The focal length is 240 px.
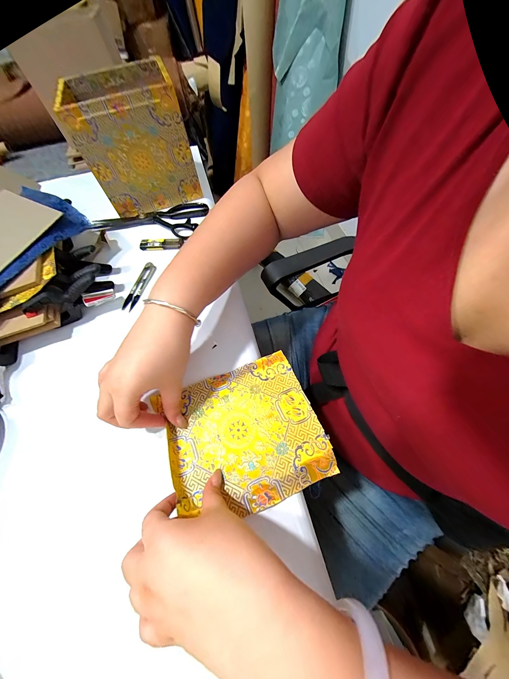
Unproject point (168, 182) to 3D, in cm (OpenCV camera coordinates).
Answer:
(-17.1, -31.3, 47.8)

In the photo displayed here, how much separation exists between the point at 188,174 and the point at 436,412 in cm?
55.3

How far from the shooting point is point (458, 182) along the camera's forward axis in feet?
0.516

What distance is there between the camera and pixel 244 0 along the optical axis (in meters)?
0.920

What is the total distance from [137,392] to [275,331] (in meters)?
0.317

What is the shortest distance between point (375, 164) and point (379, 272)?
0.304 feet

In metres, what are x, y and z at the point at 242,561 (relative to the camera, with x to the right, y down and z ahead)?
(-0.008, 0.146, 0.158)

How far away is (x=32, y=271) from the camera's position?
35.5 cm

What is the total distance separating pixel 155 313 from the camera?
250mm

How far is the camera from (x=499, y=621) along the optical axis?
41.8cm

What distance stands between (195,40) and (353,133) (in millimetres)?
2298

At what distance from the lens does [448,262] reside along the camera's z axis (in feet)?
0.566

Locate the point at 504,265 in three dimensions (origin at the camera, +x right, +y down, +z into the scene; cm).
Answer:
(15.8, -4.7, 15.2)

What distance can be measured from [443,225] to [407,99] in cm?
9.5

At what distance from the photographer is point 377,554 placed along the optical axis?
0.355 metres

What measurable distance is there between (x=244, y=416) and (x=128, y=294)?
0.298 meters

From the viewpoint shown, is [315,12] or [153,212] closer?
[153,212]

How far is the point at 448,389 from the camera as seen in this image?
0.569 feet

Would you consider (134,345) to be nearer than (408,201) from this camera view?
No

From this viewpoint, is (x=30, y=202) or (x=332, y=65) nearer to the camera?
(x=30, y=202)

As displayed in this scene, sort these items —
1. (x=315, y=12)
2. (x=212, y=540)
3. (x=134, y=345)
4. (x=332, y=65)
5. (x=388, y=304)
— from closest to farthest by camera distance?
1. (x=212, y=540)
2. (x=388, y=304)
3. (x=134, y=345)
4. (x=315, y=12)
5. (x=332, y=65)

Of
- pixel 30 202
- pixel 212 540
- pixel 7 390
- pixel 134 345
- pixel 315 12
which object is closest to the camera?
pixel 212 540

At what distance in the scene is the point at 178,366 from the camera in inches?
10.20
